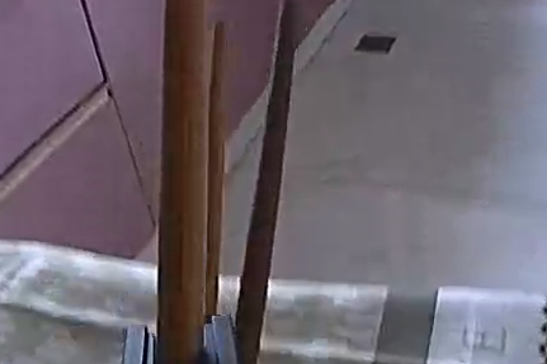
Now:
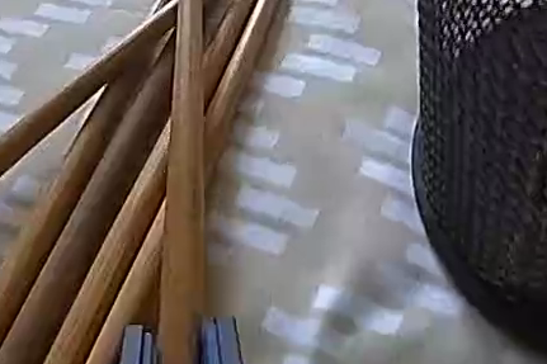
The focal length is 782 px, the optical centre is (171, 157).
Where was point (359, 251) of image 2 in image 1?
out of view
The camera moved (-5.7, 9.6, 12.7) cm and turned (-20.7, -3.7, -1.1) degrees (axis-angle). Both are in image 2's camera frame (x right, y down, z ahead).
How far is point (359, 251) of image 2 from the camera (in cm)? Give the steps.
In image 1: out of view, so can't triangulate
Depth by eye ≈ 13.4 cm
